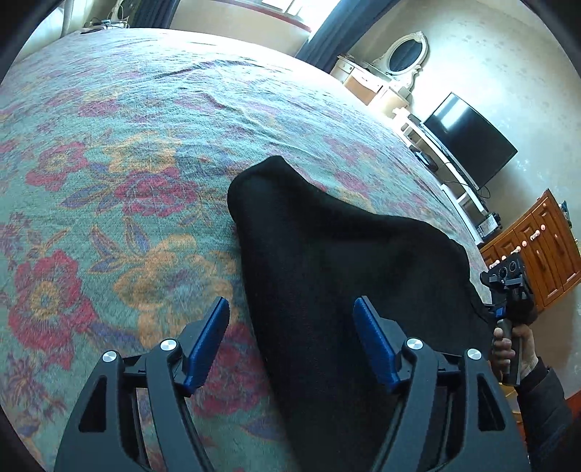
what depth is the spot at [244, 232] at
Round it.
5 inches.
In this picture, how far from the camera is the spot at [292, 336]? Round it.
4 inches.
Could you estimate how far the spot at [468, 217] is from the camera? Round it.
49 inches.
i need the depth for the spot at [182, 192]
Round it.
6 inches.
Please give distance of the spot at [244, 232] from the spot at [468, 217]. Round it.
68 inches.
